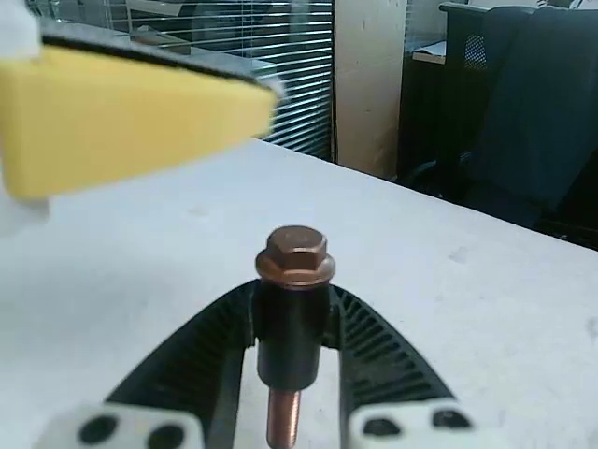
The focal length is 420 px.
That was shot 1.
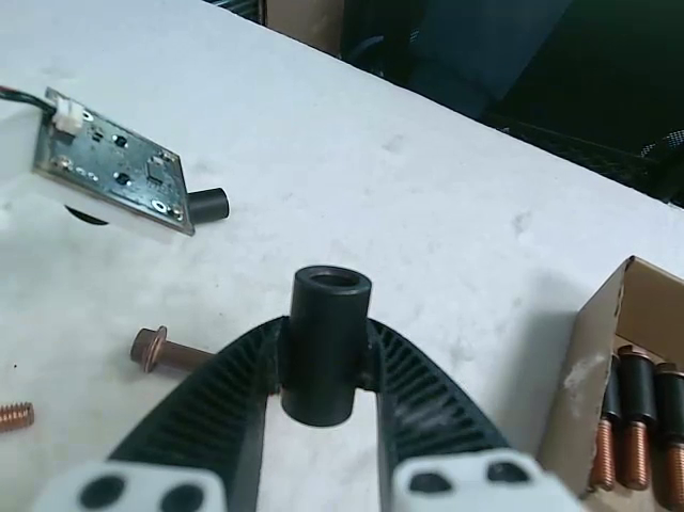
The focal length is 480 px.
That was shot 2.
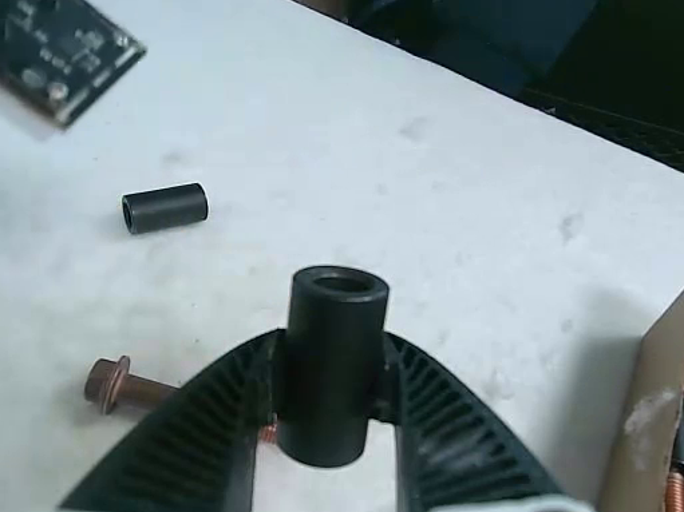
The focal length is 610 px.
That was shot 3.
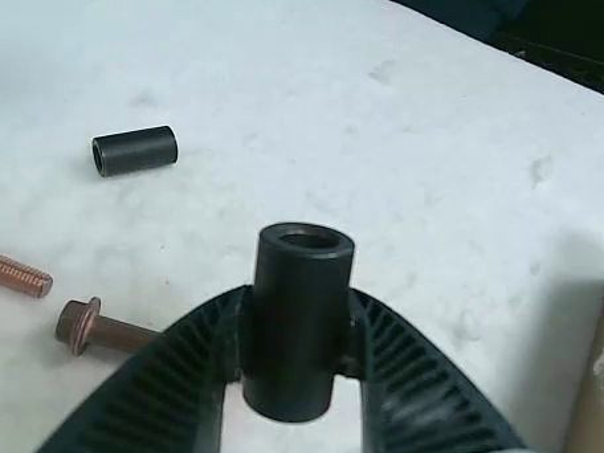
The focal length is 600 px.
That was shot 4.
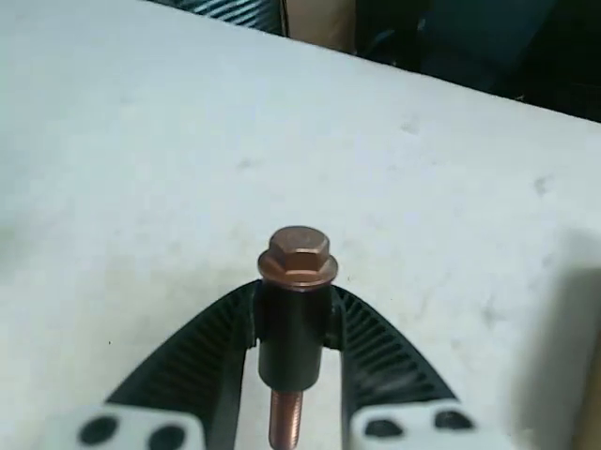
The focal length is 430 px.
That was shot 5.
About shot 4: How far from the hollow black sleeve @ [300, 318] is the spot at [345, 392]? roughly 109 mm
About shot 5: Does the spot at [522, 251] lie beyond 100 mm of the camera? yes
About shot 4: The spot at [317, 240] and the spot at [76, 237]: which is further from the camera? the spot at [76, 237]
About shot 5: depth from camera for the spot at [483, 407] roughly 197 mm
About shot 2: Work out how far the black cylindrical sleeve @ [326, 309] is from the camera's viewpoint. roughly 120 mm
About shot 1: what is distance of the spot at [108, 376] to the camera roughly 250 mm
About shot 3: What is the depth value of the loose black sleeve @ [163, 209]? roughly 261 mm
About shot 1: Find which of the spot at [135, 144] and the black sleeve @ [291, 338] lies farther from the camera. the black sleeve @ [291, 338]
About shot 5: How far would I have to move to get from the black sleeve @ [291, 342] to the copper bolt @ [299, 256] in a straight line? roughly 27 mm
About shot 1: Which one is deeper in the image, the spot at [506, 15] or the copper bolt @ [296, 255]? the spot at [506, 15]
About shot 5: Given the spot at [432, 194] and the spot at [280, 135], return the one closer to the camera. the spot at [432, 194]
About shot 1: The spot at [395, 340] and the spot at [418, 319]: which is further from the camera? the spot at [418, 319]
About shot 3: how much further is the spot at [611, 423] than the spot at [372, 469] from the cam roughly 34 mm
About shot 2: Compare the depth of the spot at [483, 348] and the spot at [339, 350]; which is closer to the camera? the spot at [339, 350]
